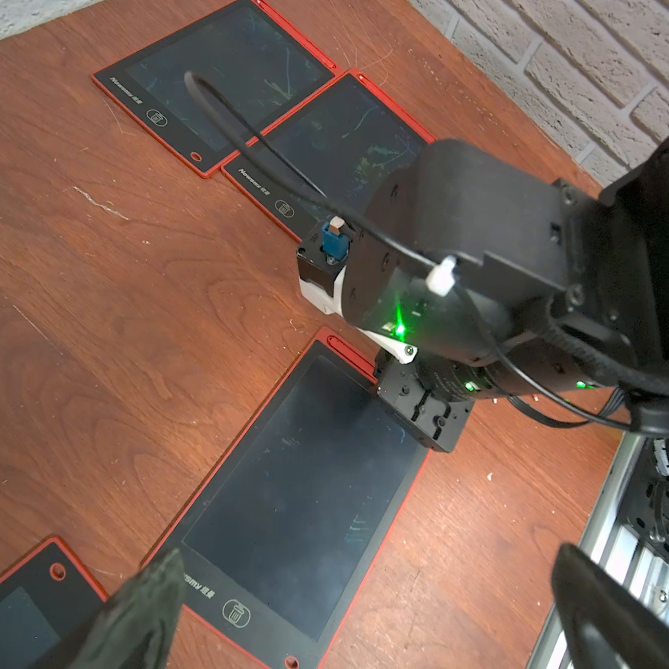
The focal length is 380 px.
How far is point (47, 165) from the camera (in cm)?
32.3
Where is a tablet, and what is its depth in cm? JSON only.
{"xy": [241, 47], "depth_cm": 41.4}
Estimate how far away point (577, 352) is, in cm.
12.8
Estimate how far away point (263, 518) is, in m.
0.288
